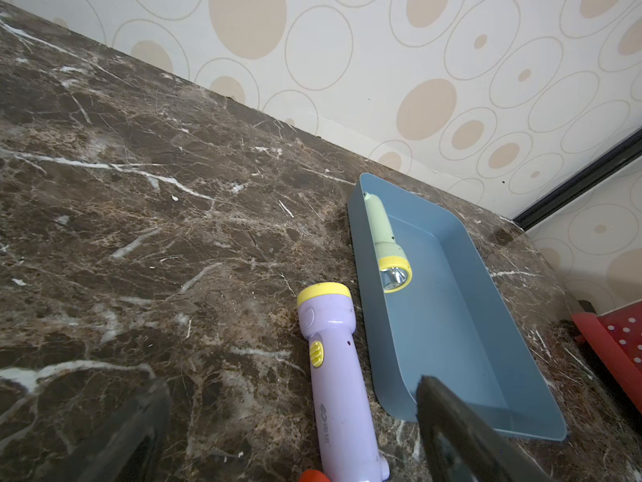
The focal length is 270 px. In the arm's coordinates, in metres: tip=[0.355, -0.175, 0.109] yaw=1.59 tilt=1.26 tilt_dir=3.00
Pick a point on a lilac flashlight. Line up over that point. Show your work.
Lilac flashlight: at (353, 460)
Spot straight below the gripper: (218, 442)
Error right in the picture: about 0.073 m
Error up in the picture: about -0.008 m
Picture right, in the arm's axes = (cos(yaw), sin(yaw)) = (cos(1.59), sin(1.59)) = (-0.019, 1.000)
Picture up, in the arm's axes = (-sin(yaw), cos(yaw)) = (-1.000, -0.019)
Move = error right * picture right + error up * picture up = 0.073 * (-0.019, 1.000) + (-0.008) * (-1.000, -0.019) = (0.007, 0.073) m
Goal = tip + move = (0.355, -0.175) + (0.007, 0.073) = (0.362, -0.102) m
Distance to move = sqrt(0.007^2 + 0.073^2) = 0.073 m
Lined up before the move (within 0.02 m)? 0.073 >= 0.02, so no
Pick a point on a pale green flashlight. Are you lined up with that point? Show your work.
Pale green flashlight: at (390, 255)
Spot straight below the gripper: (218, 442)
Error right in the picture: about 0.135 m
Error up in the picture: about 0.147 m
Picture right, in the arm's axes = (cos(yaw), sin(yaw)) = (cos(1.59), sin(1.59)) = (-0.019, 1.000)
Picture up, in the arm's axes = (-sin(yaw), cos(yaw)) = (-1.000, -0.019)
Move = error right * picture right + error up * picture up = 0.135 * (-0.019, 1.000) + 0.147 * (-1.000, -0.019) = (-0.150, 0.132) m
Goal = tip + move = (0.355, -0.175) + (-0.150, 0.132) = (0.205, -0.043) m
Distance to move = sqrt((-0.150)^2 + 0.132^2) = 0.200 m
Lined up (within 0.02 m)? 0.200 >= 0.02, so no
